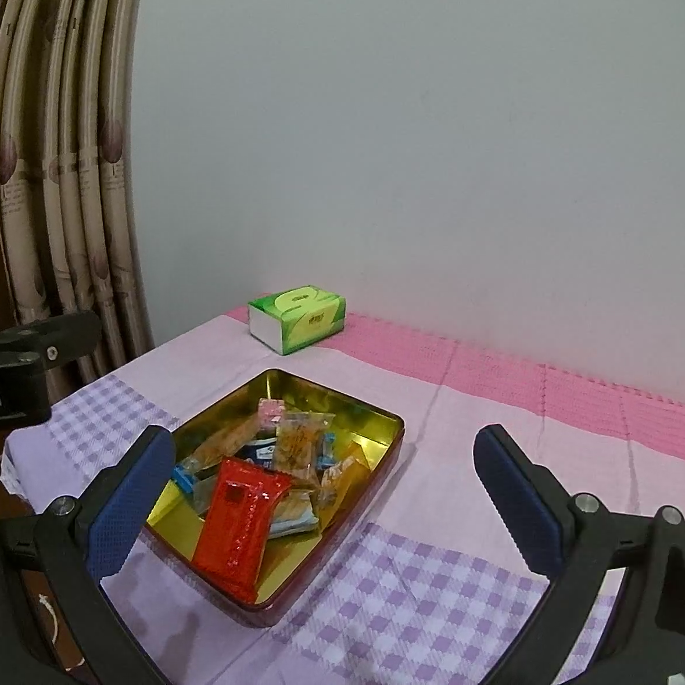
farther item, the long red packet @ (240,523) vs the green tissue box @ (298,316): green tissue box
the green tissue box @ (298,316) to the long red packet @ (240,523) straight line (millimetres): 339
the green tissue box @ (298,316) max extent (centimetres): 16.5
